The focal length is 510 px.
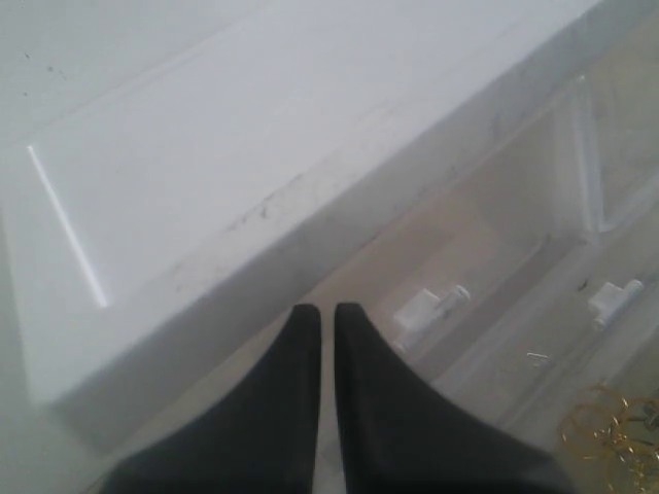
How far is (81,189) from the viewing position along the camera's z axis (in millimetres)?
200

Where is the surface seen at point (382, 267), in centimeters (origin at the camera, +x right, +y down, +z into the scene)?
(1.7, 1.3, 15.3)

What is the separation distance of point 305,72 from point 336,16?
0.208ft

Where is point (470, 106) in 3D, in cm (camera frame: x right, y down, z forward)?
(3.8, -3.1, 13.5)

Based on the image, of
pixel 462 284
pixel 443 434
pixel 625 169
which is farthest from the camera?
pixel 625 169

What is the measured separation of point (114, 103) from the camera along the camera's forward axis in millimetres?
284

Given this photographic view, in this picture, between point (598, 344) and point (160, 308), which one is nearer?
point (160, 308)

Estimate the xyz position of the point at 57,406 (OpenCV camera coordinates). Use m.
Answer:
(-0.052, 0.035, 0.099)

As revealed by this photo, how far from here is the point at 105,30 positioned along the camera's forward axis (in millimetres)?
296

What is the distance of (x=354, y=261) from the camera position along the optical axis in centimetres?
14.7

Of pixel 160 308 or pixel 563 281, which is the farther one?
pixel 563 281

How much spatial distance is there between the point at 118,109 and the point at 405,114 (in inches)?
7.47

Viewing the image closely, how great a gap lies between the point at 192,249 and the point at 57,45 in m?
0.229

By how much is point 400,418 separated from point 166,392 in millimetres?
61

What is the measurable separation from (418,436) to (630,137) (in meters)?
0.188

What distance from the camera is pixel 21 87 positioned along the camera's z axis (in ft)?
0.925

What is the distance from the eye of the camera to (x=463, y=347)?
0.183 metres

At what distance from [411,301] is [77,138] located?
0.191m

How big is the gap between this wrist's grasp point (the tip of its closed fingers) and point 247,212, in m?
0.041

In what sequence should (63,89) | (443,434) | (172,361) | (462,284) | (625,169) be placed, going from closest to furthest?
(443,434) < (172,361) < (462,284) < (625,169) < (63,89)

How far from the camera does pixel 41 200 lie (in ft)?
0.658

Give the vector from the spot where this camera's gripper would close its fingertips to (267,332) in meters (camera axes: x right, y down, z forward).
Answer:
(-0.016, -0.005, 0.003)

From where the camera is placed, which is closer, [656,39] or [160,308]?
[160,308]

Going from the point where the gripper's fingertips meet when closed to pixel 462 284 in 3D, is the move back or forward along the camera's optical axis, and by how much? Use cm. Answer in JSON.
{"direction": "forward", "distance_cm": 5.5}

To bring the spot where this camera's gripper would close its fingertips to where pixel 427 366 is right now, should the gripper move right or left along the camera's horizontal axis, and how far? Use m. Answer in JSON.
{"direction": "right", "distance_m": 0.033}

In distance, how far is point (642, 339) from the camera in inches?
10.31

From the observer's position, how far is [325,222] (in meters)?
0.120
